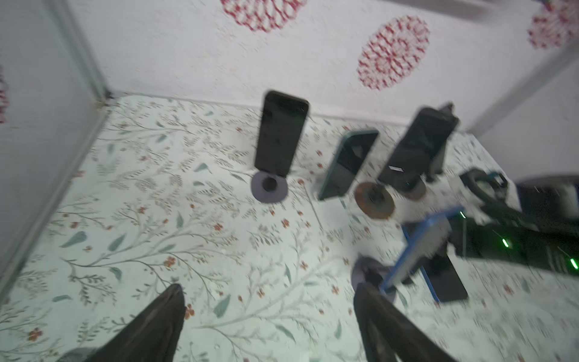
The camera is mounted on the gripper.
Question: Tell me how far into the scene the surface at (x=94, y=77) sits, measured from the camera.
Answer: 49 centimeters

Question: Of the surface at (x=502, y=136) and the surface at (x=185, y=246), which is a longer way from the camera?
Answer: the surface at (x=502, y=136)

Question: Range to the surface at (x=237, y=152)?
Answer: 48 centimeters

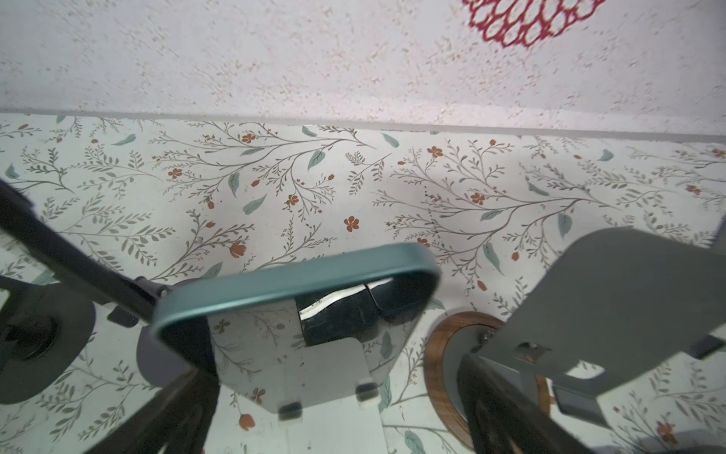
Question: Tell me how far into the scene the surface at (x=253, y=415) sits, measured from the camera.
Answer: 19 centimeters

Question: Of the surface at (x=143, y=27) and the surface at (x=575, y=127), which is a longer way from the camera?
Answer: the surface at (x=575, y=127)

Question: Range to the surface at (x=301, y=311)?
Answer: 6 centimeters

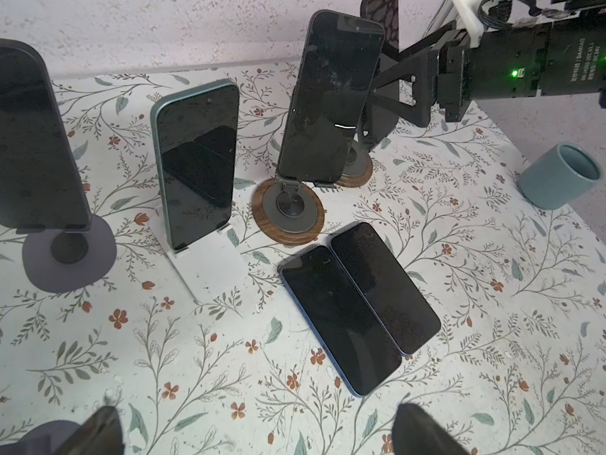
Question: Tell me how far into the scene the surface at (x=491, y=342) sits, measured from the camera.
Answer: 42 centimeters

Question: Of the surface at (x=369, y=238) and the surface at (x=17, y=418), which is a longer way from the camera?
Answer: the surface at (x=369, y=238)

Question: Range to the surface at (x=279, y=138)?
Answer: 48 centimeters

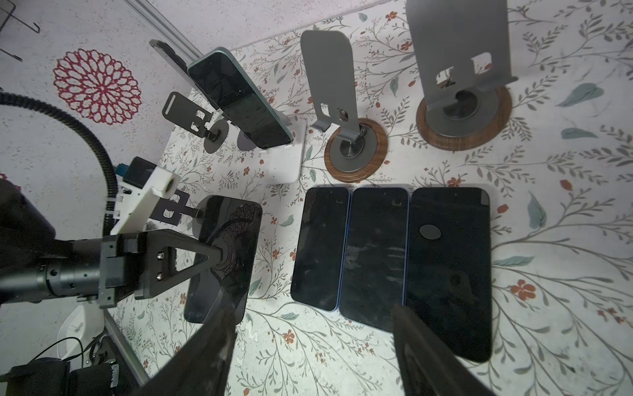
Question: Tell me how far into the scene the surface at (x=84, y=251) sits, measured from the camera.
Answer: 23 centimeters

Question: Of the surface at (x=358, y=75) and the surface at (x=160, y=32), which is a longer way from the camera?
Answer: the surface at (x=160, y=32)

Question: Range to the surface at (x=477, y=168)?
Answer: 24 centimeters

